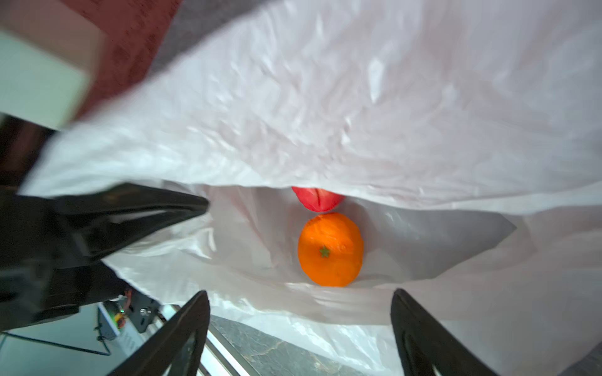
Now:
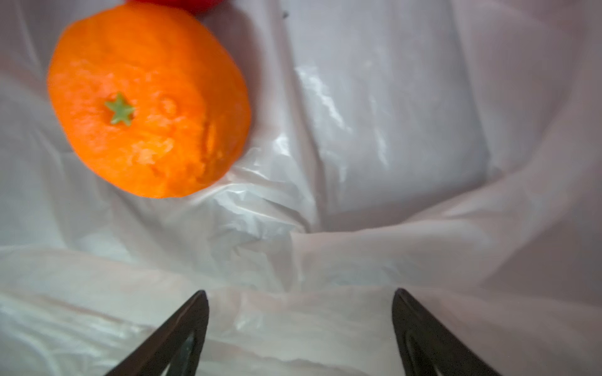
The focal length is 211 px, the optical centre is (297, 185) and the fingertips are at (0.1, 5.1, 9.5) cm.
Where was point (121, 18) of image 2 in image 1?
[324, 222]
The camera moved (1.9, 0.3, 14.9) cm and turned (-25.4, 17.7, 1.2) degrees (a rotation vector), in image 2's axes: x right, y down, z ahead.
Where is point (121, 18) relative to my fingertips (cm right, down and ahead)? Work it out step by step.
Match in image 1: (324, 222)
Lens distortion: small
Without the rotation = (324, 222) rotated by (25.4, -17.7, -1.2) degrees = (257, 126)
Parallax in x = 257 − 121 = 136 px
Pixels from centre = 257 − 297 = -40 px
Depth = (focal length × move right − pixels from centre × move ahead) ÷ parallax = (211 × 1.9 − (-40) × 14.9) ÷ 136 = (400.9 − (-596)) ÷ 136 = 996.9 ÷ 136 = 7.3 cm
Right of the camera ≈ -6.1 cm
Down from the camera ≈ -5.4 cm
From the fingertips = (right, down, depth) − fingertips = (-6.1, -5.4, 7.3) − (0.1, 5.1, 9.5) = (-6.2, -10.5, -2.2) cm
Between the fingers? no
